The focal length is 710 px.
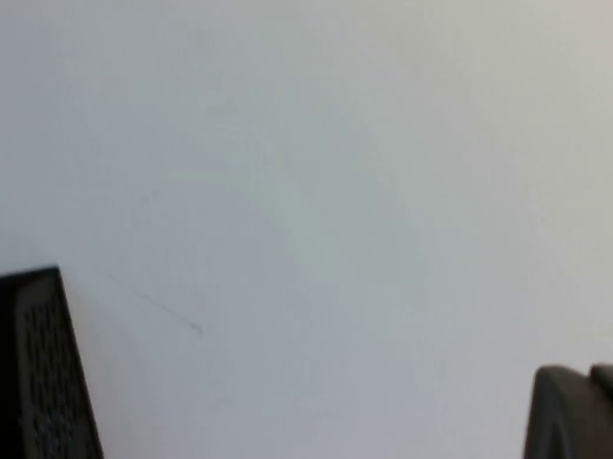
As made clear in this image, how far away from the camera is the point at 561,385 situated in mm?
105

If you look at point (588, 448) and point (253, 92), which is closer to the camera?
point (588, 448)

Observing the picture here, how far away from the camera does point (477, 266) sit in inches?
21.68

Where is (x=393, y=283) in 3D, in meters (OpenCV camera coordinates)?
(0.068, 0.043, 0.560)

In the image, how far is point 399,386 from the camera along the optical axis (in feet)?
1.896

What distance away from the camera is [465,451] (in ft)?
1.921

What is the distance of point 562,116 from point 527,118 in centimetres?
2.5

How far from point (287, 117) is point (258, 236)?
96 mm

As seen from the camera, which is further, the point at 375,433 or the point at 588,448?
the point at 375,433

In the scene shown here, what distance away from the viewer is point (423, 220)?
54.9cm

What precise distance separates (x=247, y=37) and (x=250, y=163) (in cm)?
9.4

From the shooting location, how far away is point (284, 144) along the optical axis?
545 mm

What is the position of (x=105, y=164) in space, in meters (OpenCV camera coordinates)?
(-0.157, -0.051, 0.558)

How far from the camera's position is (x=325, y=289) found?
56.5cm

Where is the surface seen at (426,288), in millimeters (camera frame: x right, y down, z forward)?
(94, 46, 559)

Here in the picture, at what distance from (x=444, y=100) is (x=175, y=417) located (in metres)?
0.334

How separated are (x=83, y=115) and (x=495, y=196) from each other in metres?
0.321

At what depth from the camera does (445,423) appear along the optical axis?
58.2cm

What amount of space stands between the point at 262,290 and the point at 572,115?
269 millimetres

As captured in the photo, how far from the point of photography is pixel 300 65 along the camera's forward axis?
1.754 feet

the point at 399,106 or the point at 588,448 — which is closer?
the point at 588,448
